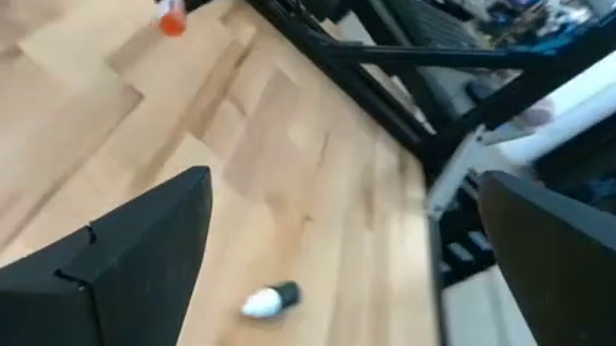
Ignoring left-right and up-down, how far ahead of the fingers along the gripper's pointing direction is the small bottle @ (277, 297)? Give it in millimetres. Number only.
162
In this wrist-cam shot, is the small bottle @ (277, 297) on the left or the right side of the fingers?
left
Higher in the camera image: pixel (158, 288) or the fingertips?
the fingertips
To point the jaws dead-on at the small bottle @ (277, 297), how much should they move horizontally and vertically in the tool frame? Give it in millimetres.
30 to the left, 181 down
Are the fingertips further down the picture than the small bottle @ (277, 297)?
no
